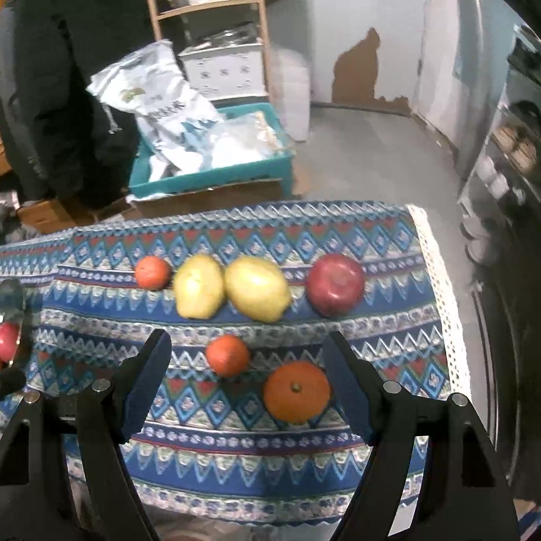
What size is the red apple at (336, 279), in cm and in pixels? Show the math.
True span ≈ 6.8 cm
Opposite edges: (320, 313), (348, 257)
Span in pixels = √((348 - 320)² + (313 - 257)²) = 63 px
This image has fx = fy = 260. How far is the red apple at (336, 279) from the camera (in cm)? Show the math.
Distance = focal length · true span / span in pixels = 260 · 6.8 / 63 = 28.1 cm
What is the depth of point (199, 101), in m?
0.542
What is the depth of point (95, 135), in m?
0.546
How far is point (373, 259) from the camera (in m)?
0.318
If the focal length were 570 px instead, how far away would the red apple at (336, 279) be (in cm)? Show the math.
Distance = focal length · true span / span in pixels = 570 · 6.8 / 63 = 61.5 cm
